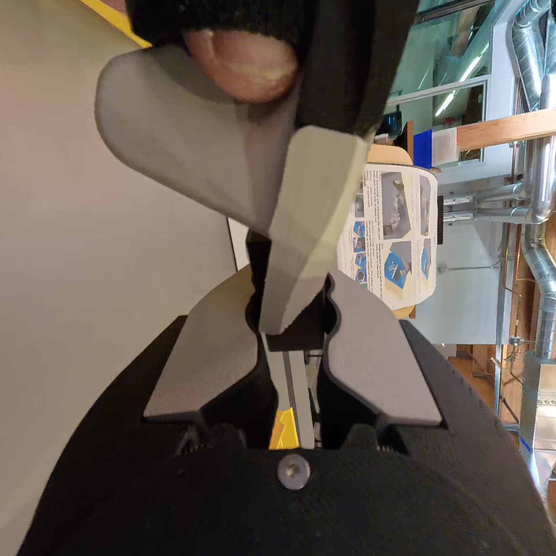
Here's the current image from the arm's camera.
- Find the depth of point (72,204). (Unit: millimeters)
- 227 mm.
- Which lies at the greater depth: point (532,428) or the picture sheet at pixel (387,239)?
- Point (532,428).
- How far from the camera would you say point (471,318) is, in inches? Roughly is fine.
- 171 in.
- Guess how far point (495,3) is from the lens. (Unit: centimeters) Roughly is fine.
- 306 cm.
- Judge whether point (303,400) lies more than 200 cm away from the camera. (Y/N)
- N.
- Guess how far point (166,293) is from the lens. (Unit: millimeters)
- 316 mm.
